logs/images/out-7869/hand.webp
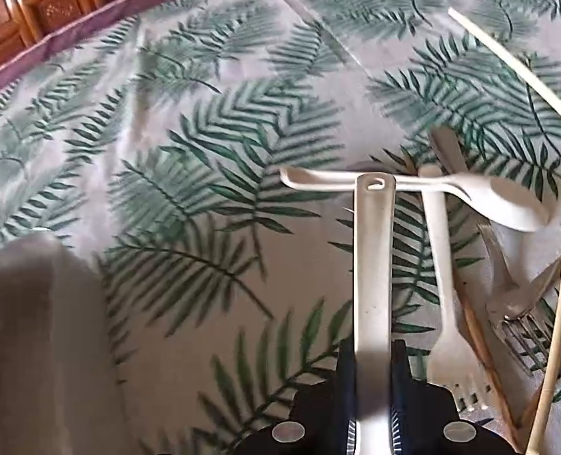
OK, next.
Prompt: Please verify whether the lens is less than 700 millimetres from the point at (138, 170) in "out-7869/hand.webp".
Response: yes

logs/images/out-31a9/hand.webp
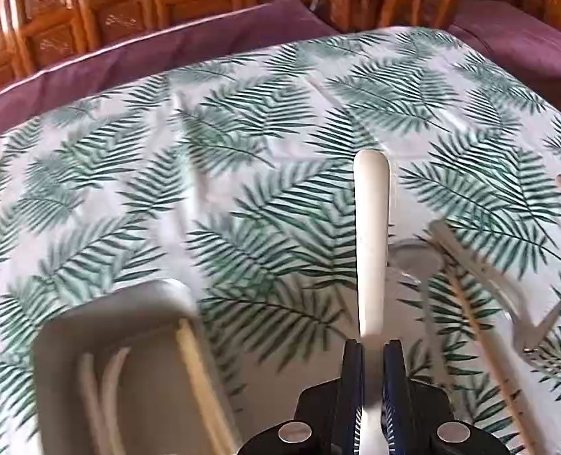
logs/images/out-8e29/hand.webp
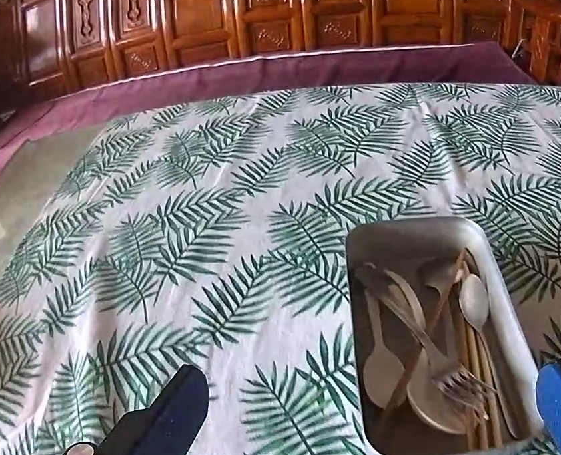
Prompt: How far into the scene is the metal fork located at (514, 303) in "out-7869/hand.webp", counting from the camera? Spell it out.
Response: one hundred seventy-eight millimetres

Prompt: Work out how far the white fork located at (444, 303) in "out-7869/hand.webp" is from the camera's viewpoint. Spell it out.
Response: one hundred eighty-eight millimetres

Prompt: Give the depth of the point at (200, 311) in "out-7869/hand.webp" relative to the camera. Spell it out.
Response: two hundred eighteen millimetres

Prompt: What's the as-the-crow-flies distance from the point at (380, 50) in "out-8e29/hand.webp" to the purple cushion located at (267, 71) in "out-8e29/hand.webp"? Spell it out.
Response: three hundred fifty-one millimetres

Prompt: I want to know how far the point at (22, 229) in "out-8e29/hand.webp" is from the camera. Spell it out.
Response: five hundred fifty-five millimetres

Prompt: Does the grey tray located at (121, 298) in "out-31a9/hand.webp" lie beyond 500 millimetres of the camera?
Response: no

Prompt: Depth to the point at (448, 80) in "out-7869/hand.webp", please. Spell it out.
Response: two hundred eighty-six millimetres

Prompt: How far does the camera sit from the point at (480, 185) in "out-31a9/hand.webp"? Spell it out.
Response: three hundred seventy-one millimetres

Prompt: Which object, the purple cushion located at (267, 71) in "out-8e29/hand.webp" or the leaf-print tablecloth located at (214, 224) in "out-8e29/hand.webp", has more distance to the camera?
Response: the purple cushion

